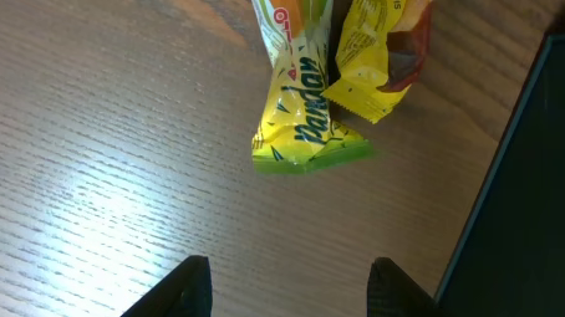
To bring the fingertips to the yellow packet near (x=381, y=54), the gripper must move 4.3 cm to the right, 2.5 cm up and 10.8 cm forward.
